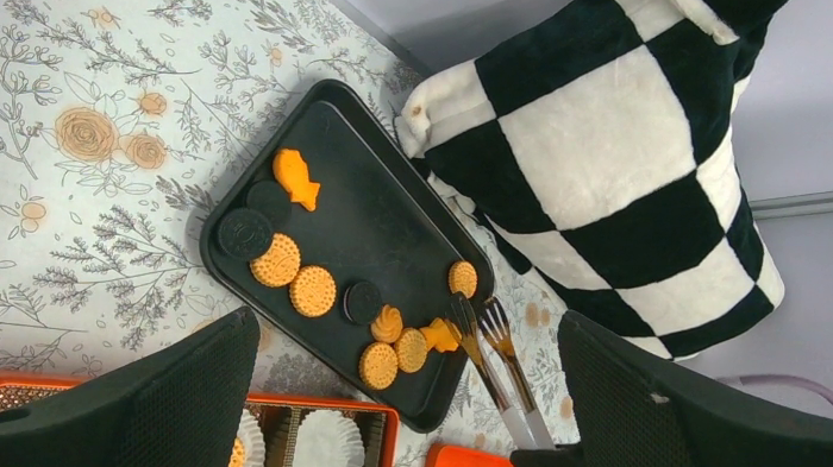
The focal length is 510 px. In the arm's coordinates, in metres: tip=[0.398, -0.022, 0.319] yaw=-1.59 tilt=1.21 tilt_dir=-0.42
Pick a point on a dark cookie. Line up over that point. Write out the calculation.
Dark cookie: at (244, 227)
Where the gripper would land: (95, 326)
Error right in the picture ≈ 0.097 m
Error up in the picture ≈ 0.084 m
Picture right, in the arm's axes = (cos(yaw), sin(yaw)) = (cos(-1.59), sin(-1.59)) = (-0.019, -1.000)
Picture up, in the arm's axes = (-sin(yaw), cos(yaw)) = (1.000, -0.019)
Move = error right · picture right + error up · picture up = 0.097 · (-0.019, -1.000) + 0.084 · (1.000, -0.019) = (0.082, -0.099) m
Target = tip + move = (0.398, -0.022) + (0.082, -0.099) = (0.480, -0.121) m
Length of the move = √(0.082² + (-0.099)²) = 0.129 m
Lined up already (within 0.02 m)? 0.129 ≥ 0.02, so no
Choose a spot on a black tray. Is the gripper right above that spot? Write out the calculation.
Black tray: at (381, 234)
Where the gripper would land: (95, 326)
Error right in the picture ≈ 0.268 m
Error up in the picture ≈ 0.105 m
Picture right, in the arm's axes = (cos(yaw), sin(yaw)) = (cos(-1.59), sin(-1.59)) = (-0.019, -1.000)
Picture up, in the arm's axes = (-sin(yaw), cos(yaw)) = (1.000, -0.019)
Move = error right · picture right + error up · picture up = 0.268 · (-0.019, -1.000) + 0.105 · (1.000, -0.019) = (0.100, -0.270) m
Target = tip + move = (0.398, -0.022) + (0.100, -0.270) = (0.498, -0.292) m
Length of the move = √(0.100² + (-0.270)²) = 0.288 m
Lined up (within 0.02 m)? 0.288 ≥ 0.02, so no
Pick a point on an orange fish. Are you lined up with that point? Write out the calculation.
Orange fish: at (289, 163)
Where the gripper would land: (95, 326)
Error right in the picture ≈ 0.138 m
Error up in the picture ≈ 0.150 m
Picture right, in the arm's axes = (cos(yaw), sin(yaw)) = (cos(-1.59), sin(-1.59)) = (-0.019, -1.000)
Picture up, in the arm's axes = (-sin(yaw), cos(yaw)) = (1.000, -0.019)
Move = error right · picture right + error up · picture up = 0.138 · (-0.019, -1.000) + 0.150 · (1.000, -0.019) = (0.147, -0.141) m
Target = tip + move = (0.398, -0.022) + (0.147, -0.141) = (0.545, -0.163) m
Length of the move = √(0.147² + (-0.141)²) = 0.204 m
Lined up (within 0.02 m)? 0.204 ≥ 0.02, so no
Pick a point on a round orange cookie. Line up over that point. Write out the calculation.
Round orange cookie: at (314, 288)
Where the gripper would land: (95, 326)
Error right in the picture ≈ 0.177 m
Error up in the picture ≈ 0.039 m
Picture right, in the arm's axes = (cos(yaw), sin(yaw)) = (cos(-1.59), sin(-1.59)) = (-0.019, -1.000)
Picture up, in the arm's axes = (-sin(yaw), cos(yaw)) = (1.000, -0.019)
Move = error right · picture right + error up · picture up = 0.177 · (-0.019, -1.000) + 0.039 · (1.000, -0.019) = (0.036, -0.178) m
Target = tip + move = (0.398, -0.022) + (0.036, -0.178) = (0.434, -0.200) m
Length of the move = √(0.036² + (-0.178)²) = 0.182 m
Lined up already (within 0.02 m)? 0.182 ≥ 0.02, so no
